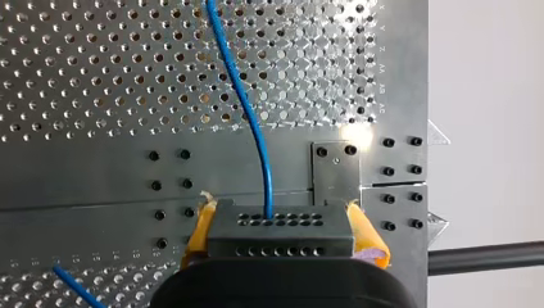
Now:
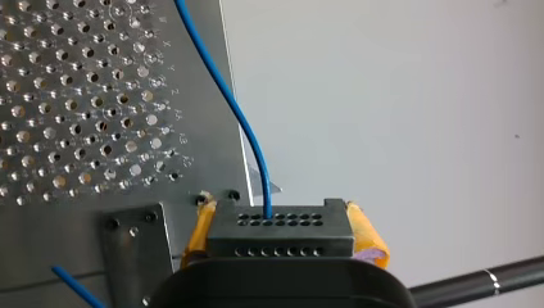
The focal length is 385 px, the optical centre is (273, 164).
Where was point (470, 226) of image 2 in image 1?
out of view
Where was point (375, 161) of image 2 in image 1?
[531, 126]
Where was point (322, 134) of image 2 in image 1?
[491, 97]
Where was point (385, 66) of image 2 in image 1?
out of view
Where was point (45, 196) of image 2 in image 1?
[272, 125]
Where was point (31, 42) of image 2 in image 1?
out of view
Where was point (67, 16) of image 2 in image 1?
out of view
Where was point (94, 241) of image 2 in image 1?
[304, 165]
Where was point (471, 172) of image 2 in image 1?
out of view
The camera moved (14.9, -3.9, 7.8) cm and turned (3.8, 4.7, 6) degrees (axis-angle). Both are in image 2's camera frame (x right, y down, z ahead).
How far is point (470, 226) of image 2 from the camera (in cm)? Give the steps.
In image 1: out of view, so can't triangulate
Estimated depth ≈ 41.8 cm
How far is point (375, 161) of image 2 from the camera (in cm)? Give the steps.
In image 1: (531, 126)
Lens distortion: small
With the camera's turn undone = (531, 126) rotated by (-3.8, -4.7, -6) degrees = (482, 129)
Shift in x = 482 - 375 = 107 px
Pixels from centre = 482 - 273 = 209 px
Depth = (focal length · move right - pixels from centre · move ahead) / shift = (385 · 14.9 - 209 · 7.8) / 107 = (5736.5 - 1630.2) / 107 = 4106.3 / 107 = 38.4 cm
